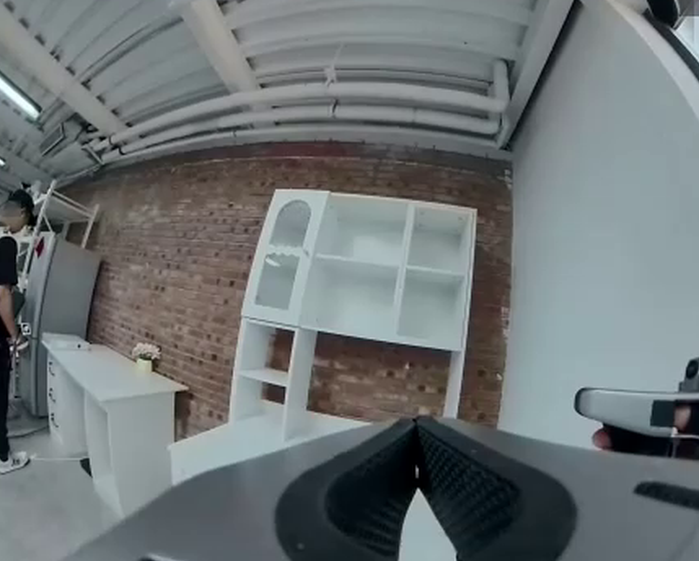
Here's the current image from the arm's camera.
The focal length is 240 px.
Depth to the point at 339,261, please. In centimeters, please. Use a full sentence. The distance between the lens and the point at 339,261 is 113.2 cm.
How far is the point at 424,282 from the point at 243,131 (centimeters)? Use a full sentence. The real-world distance between the point at 424,282 and the point at 243,131 is approximately 168.4 cm.
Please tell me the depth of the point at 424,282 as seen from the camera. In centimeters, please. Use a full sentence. Looking through the camera, the point at 424,282 is about 119.5 cm away.
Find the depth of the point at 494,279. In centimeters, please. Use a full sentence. The photo places the point at 494,279 at a depth of 119.9 cm.
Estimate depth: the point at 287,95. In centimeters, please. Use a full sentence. The point at 287,95 has a depth from the camera of 128.4 cm.
